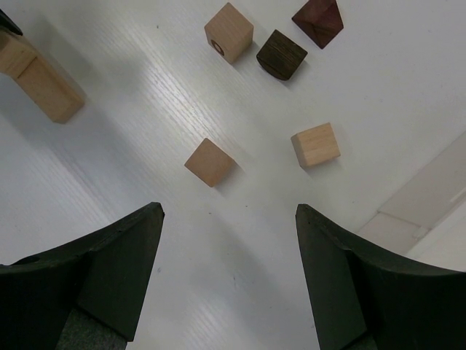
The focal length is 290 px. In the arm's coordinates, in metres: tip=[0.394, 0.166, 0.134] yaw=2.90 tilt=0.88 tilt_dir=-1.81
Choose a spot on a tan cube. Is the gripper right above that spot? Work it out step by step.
Tan cube: pixel (228, 30)
Where the gripper would land: (233, 194)
Gap right in the picture ≈ -0.003 m
Gap up in the picture ≈ 0.137 m
Picture right, in the arm's axes = (cos(yaw), sin(yaw)) = (cos(2.90), sin(2.90)) = (-0.971, 0.239)
Picture up, in the arm's axes = (-sin(yaw), cos(yaw)) = (-0.239, -0.971)
Move = gap right × picture right + gap up × picture up = -0.003 × (-0.971, 0.239) + 0.137 × (-0.239, -0.971) = (-0.030, -0.134) m
Goal = tip + move = (0.394, 0.166) + (-0.030, -0.134) = (0.364, 0.032) m
Length of the move = √((-0.030)² + (-0.134)²) = 0.137 m
Lined up (within 0.02 m)? 0.137 ≥ 0.02, so no
